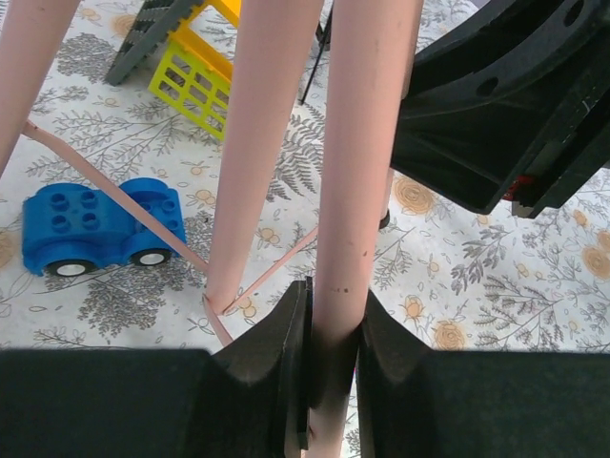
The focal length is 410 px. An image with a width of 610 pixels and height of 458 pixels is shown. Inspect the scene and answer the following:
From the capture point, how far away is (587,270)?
1.323 ft

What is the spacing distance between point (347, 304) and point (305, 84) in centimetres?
37.6

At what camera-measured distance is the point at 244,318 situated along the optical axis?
11.63 inches

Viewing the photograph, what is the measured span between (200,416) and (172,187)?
12.42 inches

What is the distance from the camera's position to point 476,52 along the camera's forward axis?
0.164 metres

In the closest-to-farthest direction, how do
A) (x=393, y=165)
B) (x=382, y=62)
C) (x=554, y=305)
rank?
1. (x=382, y=62)
2. (x=393, y=165)
3. (x=554, y=305)

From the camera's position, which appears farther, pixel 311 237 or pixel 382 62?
pixel 311 237

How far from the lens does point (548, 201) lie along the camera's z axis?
0.539 feet

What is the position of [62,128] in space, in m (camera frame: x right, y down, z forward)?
(-0.189, -0.079, 0.336)

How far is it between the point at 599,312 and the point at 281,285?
0.319 metres

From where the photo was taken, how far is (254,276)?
0.313 metres

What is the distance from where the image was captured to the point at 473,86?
14.8 cm

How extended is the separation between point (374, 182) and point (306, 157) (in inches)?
12.30

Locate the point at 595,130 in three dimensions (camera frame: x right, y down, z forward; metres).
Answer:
(0.099, -0.034, 0.131)

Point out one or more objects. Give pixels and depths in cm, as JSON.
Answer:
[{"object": "small blue toy car", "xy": [99, 224], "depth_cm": 26.5}]

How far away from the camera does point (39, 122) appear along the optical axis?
0.334m

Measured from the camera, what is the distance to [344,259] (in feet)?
0.286

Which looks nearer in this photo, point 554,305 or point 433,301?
point 433,301
